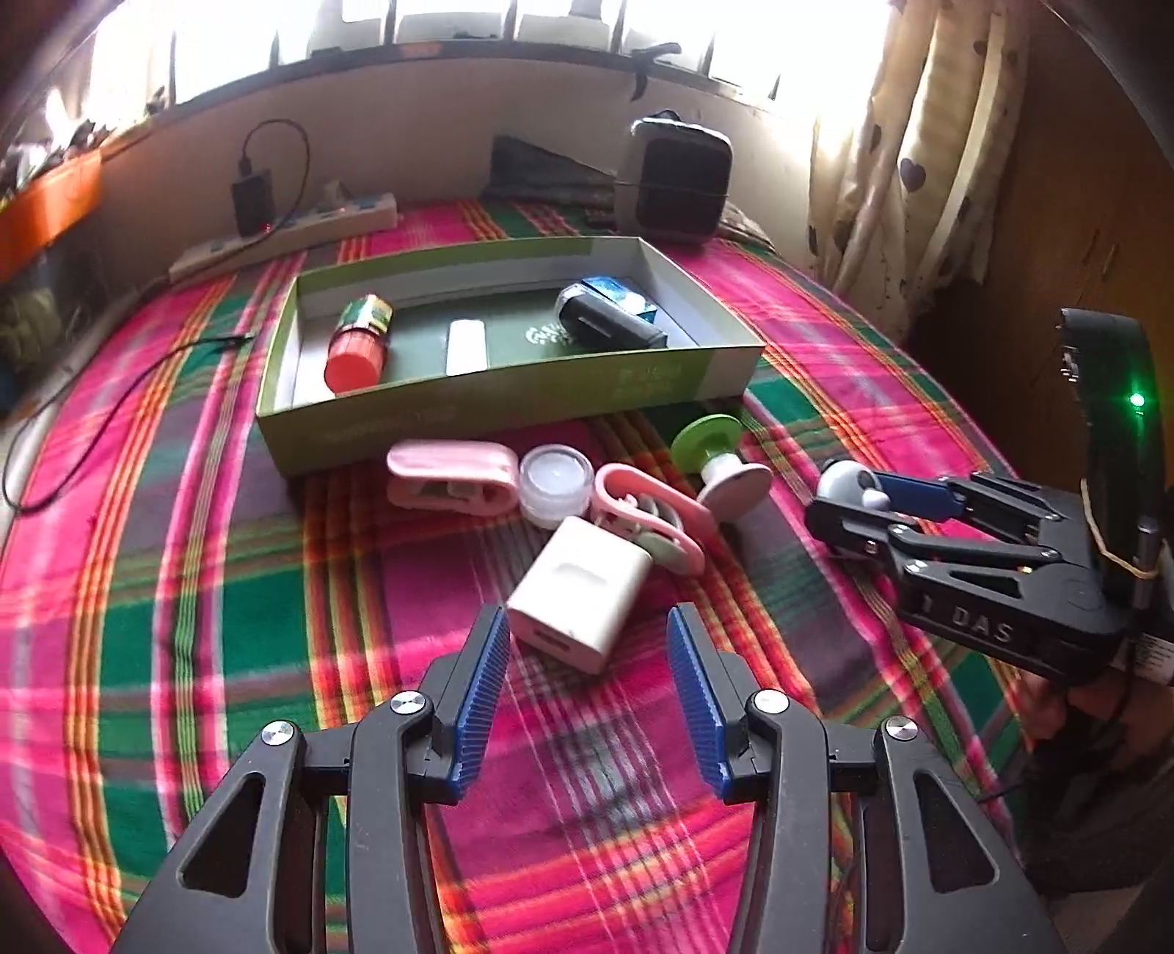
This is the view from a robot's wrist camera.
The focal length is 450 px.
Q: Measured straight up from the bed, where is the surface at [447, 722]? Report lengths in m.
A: Around 0.054 meters
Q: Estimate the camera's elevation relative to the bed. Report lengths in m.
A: Around 0.137 meters
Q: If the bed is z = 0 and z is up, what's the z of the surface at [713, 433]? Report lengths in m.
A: Around 0.025 meters
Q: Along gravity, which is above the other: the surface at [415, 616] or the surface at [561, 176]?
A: The surface at [561, 176]
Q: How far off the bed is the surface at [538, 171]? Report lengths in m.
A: Around 0.038 meters
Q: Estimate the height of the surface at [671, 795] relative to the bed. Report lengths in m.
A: Around 0.000 meters
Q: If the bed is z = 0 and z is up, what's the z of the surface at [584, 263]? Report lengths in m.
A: Around 0.018 meters
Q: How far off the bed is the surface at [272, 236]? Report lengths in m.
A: Around 0.021 meters
